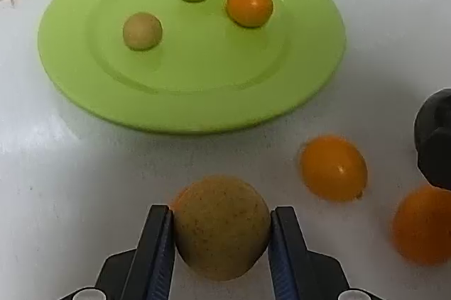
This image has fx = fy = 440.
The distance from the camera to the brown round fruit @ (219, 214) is 108 mm.
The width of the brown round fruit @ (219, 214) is 25 mm.
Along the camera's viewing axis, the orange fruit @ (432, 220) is 180 mm out.
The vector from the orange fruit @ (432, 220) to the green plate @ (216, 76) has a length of 160 mm.
